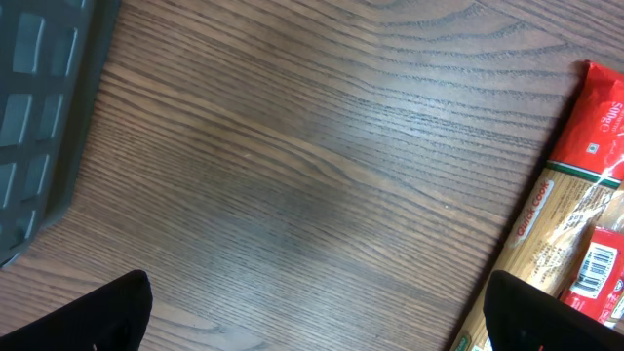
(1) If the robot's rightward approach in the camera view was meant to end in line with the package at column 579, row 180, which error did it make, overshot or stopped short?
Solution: stopped short
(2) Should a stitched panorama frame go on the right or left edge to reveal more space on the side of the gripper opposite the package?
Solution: left
